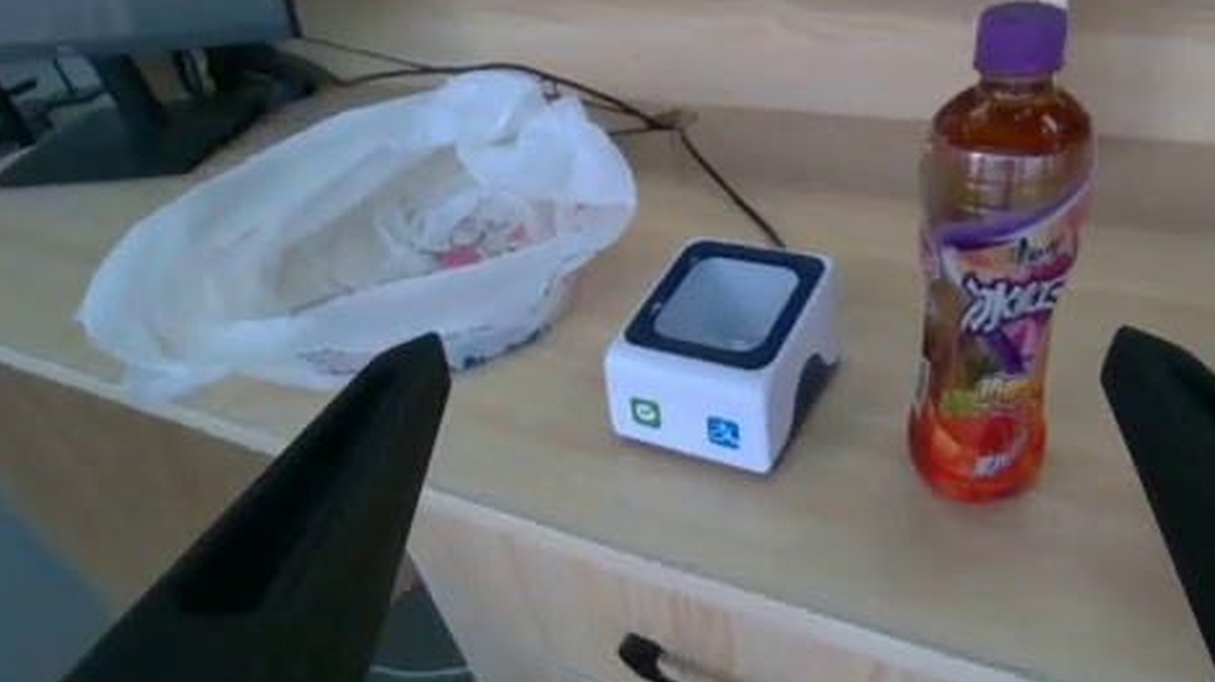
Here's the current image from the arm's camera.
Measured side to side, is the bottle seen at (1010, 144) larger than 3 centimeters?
yes
